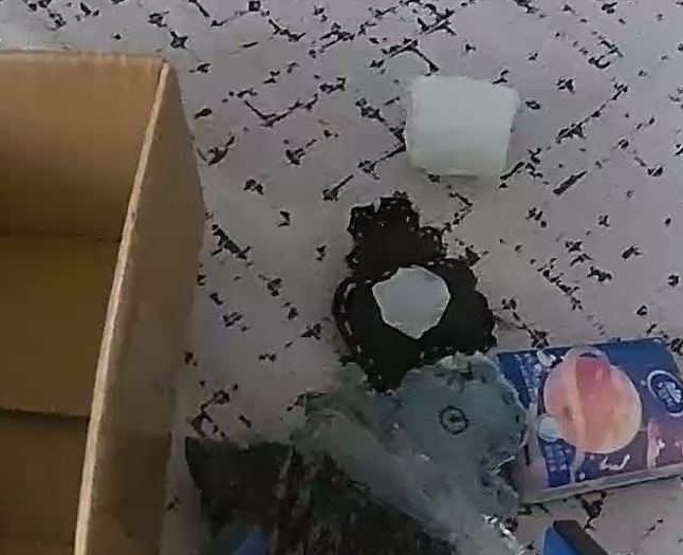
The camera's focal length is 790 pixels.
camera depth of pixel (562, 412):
252 mm
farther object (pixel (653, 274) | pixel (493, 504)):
Pixel (653, 274)
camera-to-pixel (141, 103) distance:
218 mm
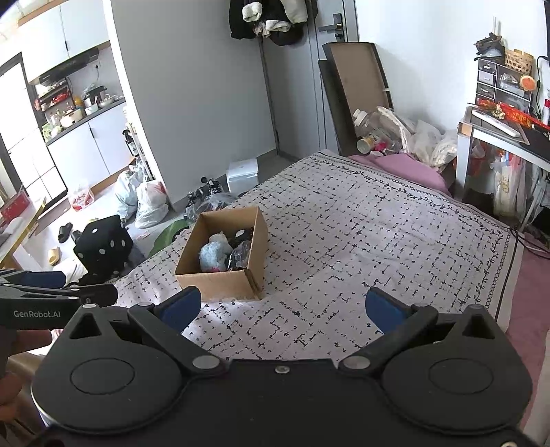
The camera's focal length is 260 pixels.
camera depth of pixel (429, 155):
776 mm
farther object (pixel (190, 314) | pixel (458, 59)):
Pixel (458, 59)
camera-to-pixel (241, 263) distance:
470 mm
